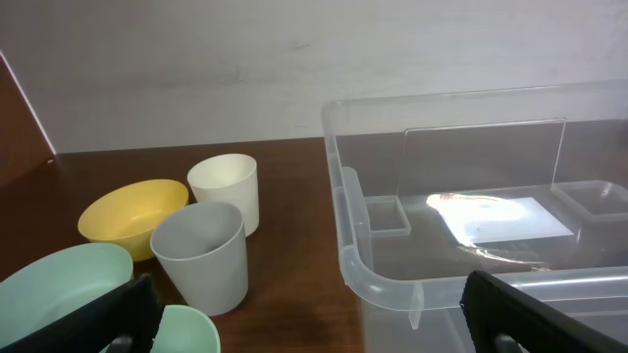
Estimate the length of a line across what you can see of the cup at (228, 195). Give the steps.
Physical span ≈ 6.3 cm
Edge pixels: (196, 197), (257, 194)
Span in the image = sqrt((257 - 196)^2 + (197 - 194)^2) = 61 px
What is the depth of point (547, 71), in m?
0.564
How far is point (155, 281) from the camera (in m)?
0.333
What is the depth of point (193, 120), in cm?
62.5
